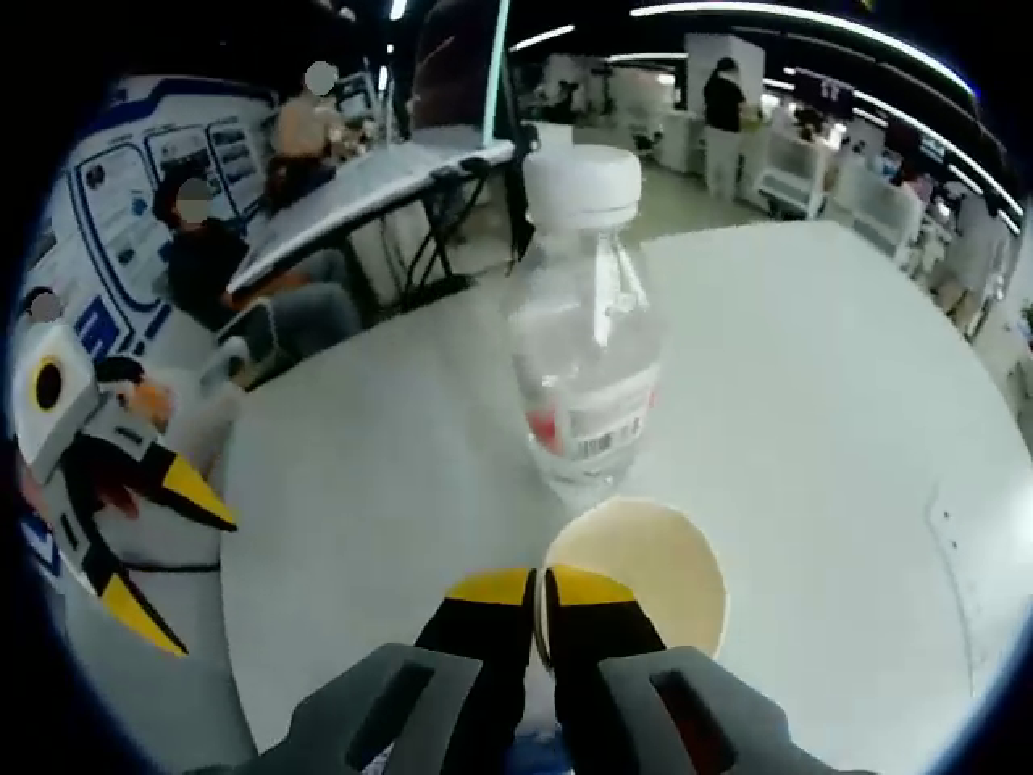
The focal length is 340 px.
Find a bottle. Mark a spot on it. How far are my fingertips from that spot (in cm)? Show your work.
Where the fingertips would meet: pixel (560, 541), depth ≈ 12.8 cm
Bottle: pixel (583, 318), depth ≈ 9.5 cm
Forward = object depth - fingertip depth = 9.5 - 12.8 = -3.3 cm
Right of the fingertips ≈ 0.3 cm
Down from the fingertips ≈ -7.9 cm
Distance = √(forward² + right² + down²) = √((-3.3)² + 0.3² + (-7.9)²) = 8.6 cm
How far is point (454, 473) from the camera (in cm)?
21.7
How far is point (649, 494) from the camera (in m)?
0.194
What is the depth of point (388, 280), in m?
1.489
